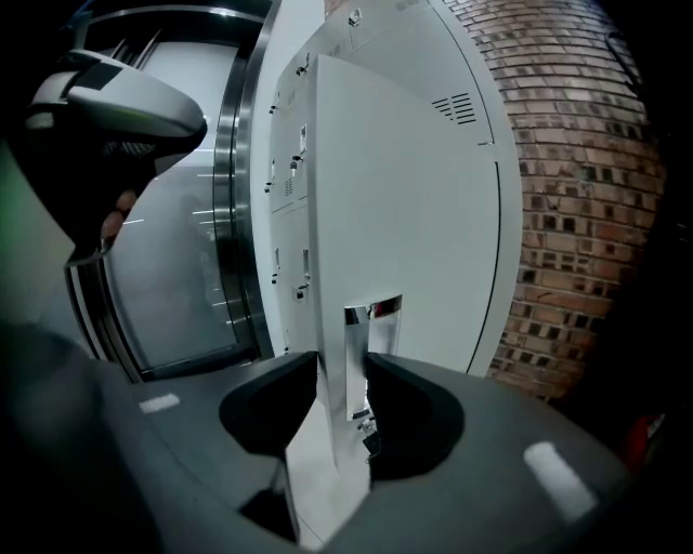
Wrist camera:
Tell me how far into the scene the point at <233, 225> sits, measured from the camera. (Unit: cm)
80.2 centimetres.

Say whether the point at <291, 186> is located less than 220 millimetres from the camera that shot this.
No.

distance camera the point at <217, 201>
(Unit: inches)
29.0 inches.

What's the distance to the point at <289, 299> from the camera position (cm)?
72.6 centimetres.

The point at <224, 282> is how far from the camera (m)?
0.815 metres.

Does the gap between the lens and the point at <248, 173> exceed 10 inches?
Yes.

